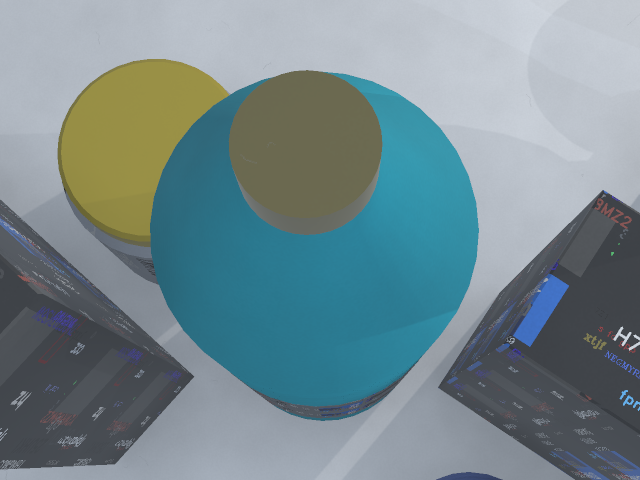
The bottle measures 86 millimetres across.
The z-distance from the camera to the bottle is 223 millimetres.
